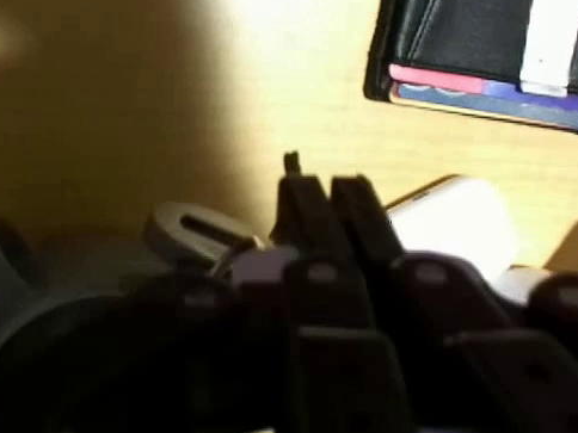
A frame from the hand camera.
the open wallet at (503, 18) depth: 0.36 m
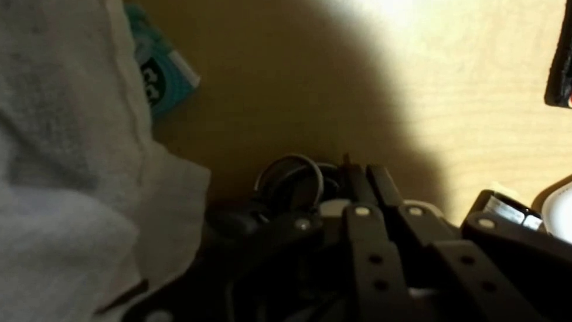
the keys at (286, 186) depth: 0.21 m
